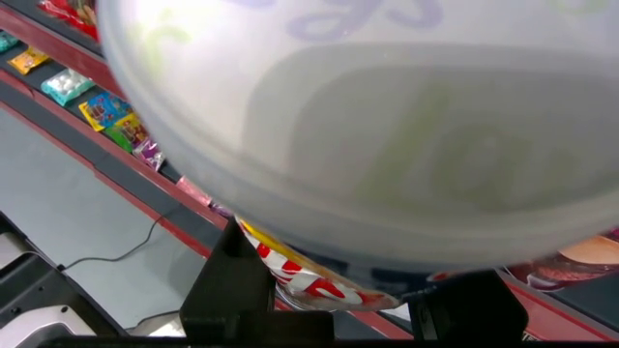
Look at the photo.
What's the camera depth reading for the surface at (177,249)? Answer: 122.8 centimetres
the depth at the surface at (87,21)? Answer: 47.2 centimetres
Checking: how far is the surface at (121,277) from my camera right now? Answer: 120.0 centimetres
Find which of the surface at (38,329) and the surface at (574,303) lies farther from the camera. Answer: The surface at (38,329)
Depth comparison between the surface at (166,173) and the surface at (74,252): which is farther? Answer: The surface at (74,252)
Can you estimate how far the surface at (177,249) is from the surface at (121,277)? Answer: 22.3 centimetres
